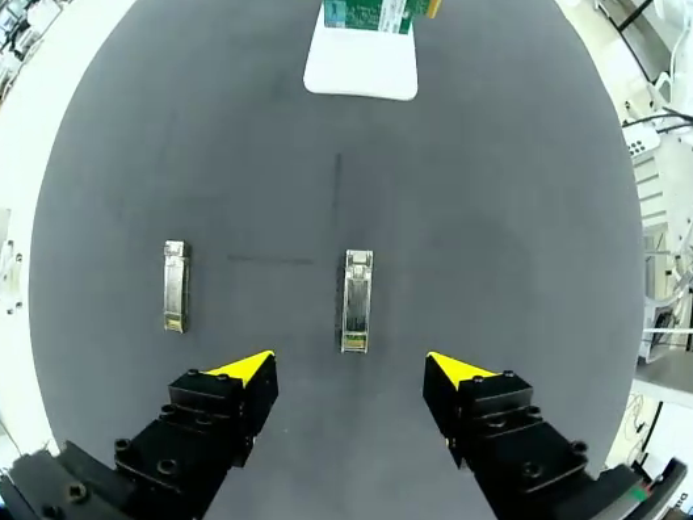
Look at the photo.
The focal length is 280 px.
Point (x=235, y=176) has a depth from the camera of 0.16 meters.
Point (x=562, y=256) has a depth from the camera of 0.16 meters.
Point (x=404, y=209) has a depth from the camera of 0.16 meters.
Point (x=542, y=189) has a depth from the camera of 0.17 meters.
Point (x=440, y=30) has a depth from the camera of 0.18 meters.
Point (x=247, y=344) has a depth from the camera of 0.15 meters.
